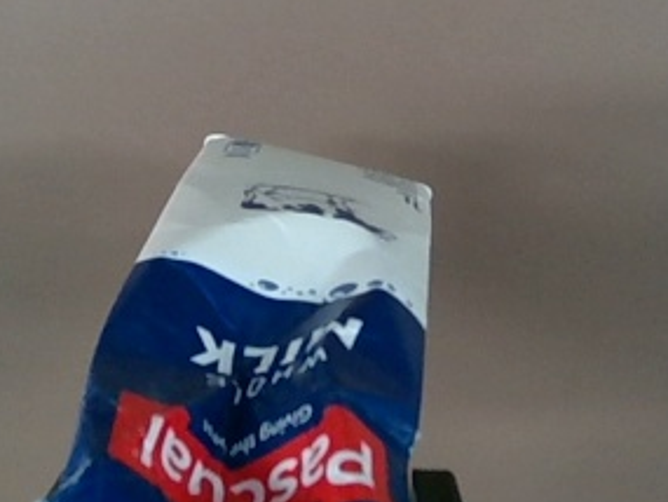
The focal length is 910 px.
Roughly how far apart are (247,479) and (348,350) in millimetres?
33

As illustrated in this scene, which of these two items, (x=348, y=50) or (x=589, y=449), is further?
(x=589, y=449)

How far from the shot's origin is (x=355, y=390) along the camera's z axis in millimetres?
145

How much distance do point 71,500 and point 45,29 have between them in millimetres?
360

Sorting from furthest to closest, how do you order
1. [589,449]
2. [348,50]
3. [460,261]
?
[589,449], [460,261], [348,50]

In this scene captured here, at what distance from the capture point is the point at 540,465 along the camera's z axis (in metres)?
0.514

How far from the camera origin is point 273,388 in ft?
0.480

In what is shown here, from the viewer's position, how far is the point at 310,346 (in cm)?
15.6

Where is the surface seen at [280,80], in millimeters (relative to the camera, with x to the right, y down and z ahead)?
(-27, -85, 445)

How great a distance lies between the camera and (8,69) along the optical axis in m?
0.443

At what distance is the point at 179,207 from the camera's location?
20.0 centimetres

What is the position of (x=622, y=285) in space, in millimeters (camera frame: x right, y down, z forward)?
(151, 17, 480)

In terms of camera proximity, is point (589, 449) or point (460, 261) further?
point (589, 449)

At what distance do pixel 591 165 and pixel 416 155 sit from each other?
0.089m

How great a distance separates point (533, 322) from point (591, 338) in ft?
0.109

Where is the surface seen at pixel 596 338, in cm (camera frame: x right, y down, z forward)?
(14.0, 4.6, 49.0)

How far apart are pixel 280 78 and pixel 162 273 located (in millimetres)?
285

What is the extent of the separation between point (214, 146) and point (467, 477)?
338mm

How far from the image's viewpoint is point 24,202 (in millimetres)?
466

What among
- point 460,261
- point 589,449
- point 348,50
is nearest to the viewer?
point 348,50

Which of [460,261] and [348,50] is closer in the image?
[348,50]

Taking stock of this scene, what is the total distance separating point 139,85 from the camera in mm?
446

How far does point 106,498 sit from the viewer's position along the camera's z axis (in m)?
0.124
